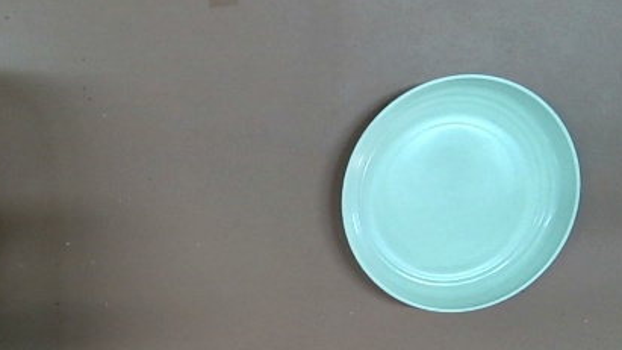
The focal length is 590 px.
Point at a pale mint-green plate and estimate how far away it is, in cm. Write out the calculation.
Location: (462, 184)
Edges: (342, 193), (578, 193)
Size in the image = 578 − 342 = 236 px
Actual size ≈ 19.9 cm
Depth = focal length × actual size ÷ size in the image = 590 × 19.9 ÷ 236 = 49.8 cm
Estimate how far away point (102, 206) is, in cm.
51.1
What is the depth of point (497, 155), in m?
0.494
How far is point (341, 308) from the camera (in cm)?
53.2
